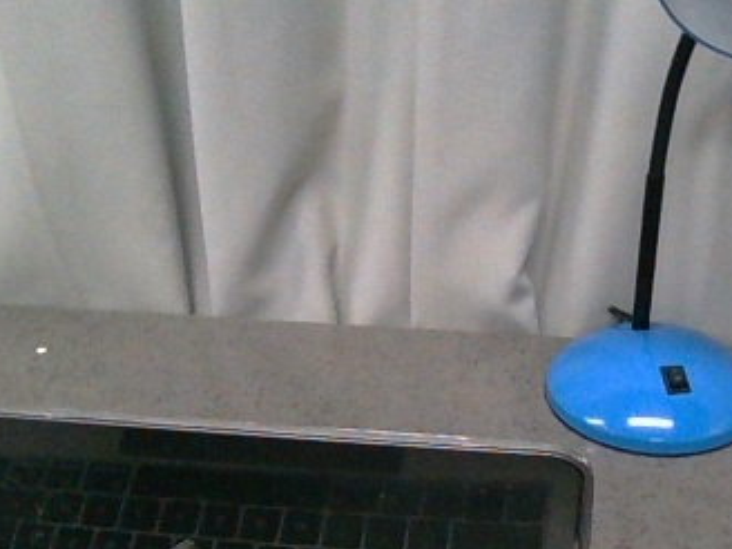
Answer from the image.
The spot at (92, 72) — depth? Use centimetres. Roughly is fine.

65

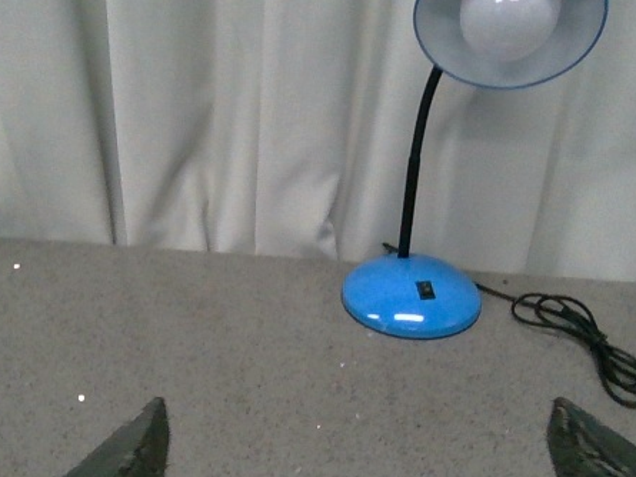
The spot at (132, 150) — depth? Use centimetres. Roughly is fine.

63

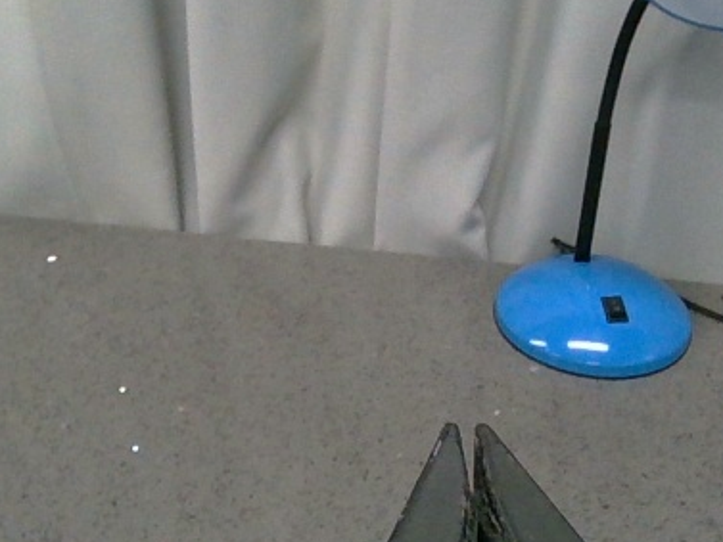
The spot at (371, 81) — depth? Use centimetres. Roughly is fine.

60

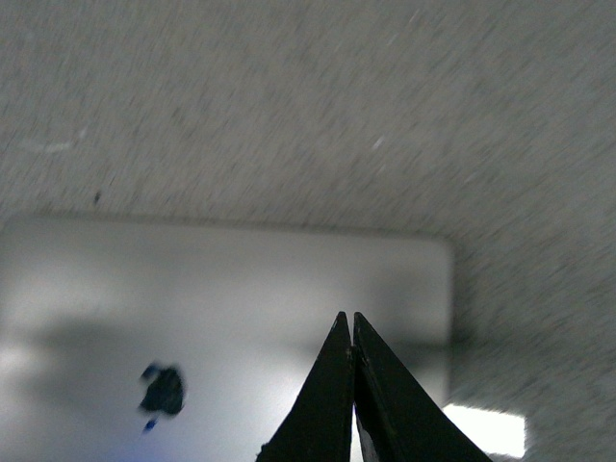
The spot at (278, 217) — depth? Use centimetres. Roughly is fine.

26

